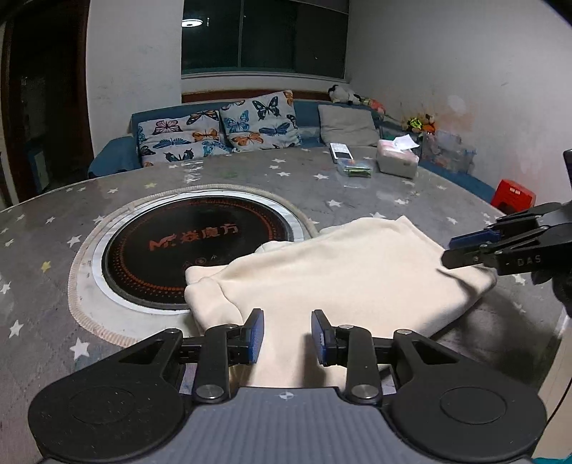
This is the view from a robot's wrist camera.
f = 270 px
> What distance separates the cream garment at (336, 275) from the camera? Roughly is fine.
~23 cm
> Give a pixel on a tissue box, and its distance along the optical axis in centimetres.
(398, 161), 52 cm
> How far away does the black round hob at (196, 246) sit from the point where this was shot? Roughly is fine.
~30 cm
